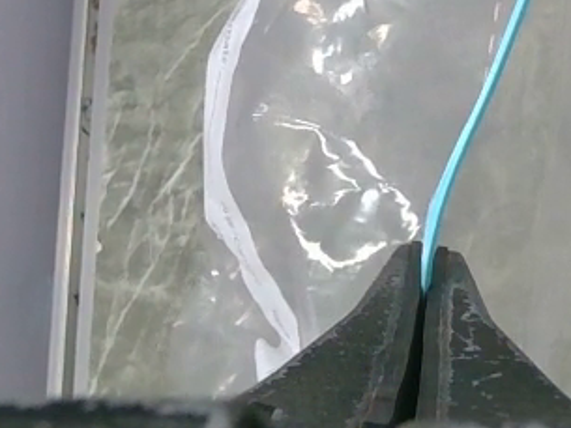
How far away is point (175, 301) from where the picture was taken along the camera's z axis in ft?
1.335

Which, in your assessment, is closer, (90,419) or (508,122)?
(90,419)

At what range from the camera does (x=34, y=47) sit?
488 millimetres

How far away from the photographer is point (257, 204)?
15.18 inches

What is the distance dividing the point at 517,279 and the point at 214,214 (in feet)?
0.499

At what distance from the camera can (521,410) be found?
0.246ft

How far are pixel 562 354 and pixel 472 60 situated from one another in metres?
0.131

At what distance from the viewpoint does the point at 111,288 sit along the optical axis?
0.429 m

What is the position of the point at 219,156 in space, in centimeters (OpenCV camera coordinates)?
(-2.9, -2.8, 40.0)

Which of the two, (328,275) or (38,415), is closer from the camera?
(38,415)

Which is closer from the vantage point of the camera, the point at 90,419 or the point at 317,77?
the point at 90,419

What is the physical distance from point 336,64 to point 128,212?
132mm

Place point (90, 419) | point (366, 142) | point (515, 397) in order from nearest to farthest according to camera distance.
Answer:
1. point (90, 419)
2. point (515, 397)
3. point (366, 142)

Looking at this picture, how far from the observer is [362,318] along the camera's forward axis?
4.20 inches

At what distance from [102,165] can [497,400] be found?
0.385m

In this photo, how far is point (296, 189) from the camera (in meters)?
0.376

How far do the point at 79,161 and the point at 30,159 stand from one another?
26 millimetres

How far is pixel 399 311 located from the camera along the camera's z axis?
10.8 centimetres

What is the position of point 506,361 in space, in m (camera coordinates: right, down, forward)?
(0.025, 0.017, 0.089)

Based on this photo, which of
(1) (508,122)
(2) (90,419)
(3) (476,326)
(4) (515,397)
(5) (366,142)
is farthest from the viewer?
(5) (366,142)

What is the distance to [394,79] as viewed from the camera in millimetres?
358

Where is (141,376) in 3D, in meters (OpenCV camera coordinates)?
(-0.065, 0.077, 0.414)
